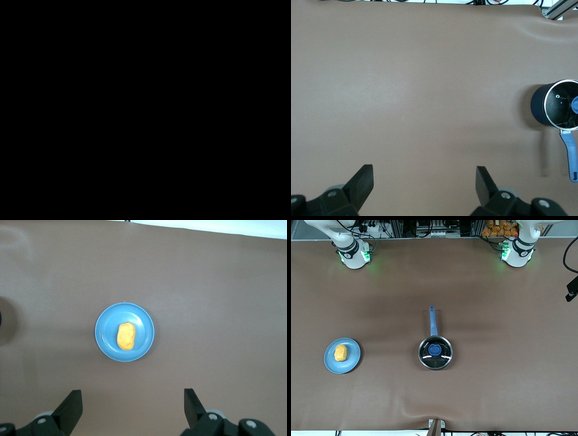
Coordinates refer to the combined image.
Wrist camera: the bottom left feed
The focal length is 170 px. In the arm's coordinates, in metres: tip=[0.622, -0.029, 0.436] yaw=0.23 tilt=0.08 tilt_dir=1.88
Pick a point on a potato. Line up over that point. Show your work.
Potato: pixel (126, 336)
Spot straight below the gripper: (141, 341)
Offset right in the image ≈ -0.044 m
Offset up in the image ≈ 0.021 m
Image right, in the arm's axes = (cos(yaw), sin(yaw)) = (cos(0.23), sin(0.23)) = (0.974, 0.228)
Image up, in the arm's axes = (-sin(yaw), cos(yaw)) = (-0.228, 0.974)
Move = offset right * image right + offset up * image up = -0.044 * (0.974, 0.228) + 0.021 * (-0.228, 0.974) = (-0.048, 0.010) m
New position = tip + move = (0.622, -0.029) + (-0.048, 0.010) = (0.574, -0.019) m
Distance to move = sqrt((-0.048)^2 + 0.010^2) = 0.049 m
Lined up before moving (within 0.02 m)? 0.049 >= 0.02, so no
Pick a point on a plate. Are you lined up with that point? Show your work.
Plate: pixel (105, 333)
Spot straight below the gripper: (141, 341)
Offset right in the image ≈ -0.121 m
Offset up in the image ≈ 0.029 m
Image right, in the arm's axes = (cos(yaw), sin(yaw)) = (cos(0.23), sin(0.23)) = (0.974, 0.228)
Image up, in the arm's axes = (-sin(yaw), cos(yaw)) = (-0.228, 0.974)
Move = offset right * image right + offset up * image up = -0.121 * (0.974, 0.228) + 0.029 * (-0.228, 0.974) = (-0.124, 0.001) m
New position = tip + move = (0.622, -0.029) + (-0.124, 0.001) = (0.498, -0.028) m
Distance to move = sqrt((-0.124)^2 + 0.001^2) = 0.124 m
Lined up (within 0.02 m)? 0.124 >= 0.02, so no
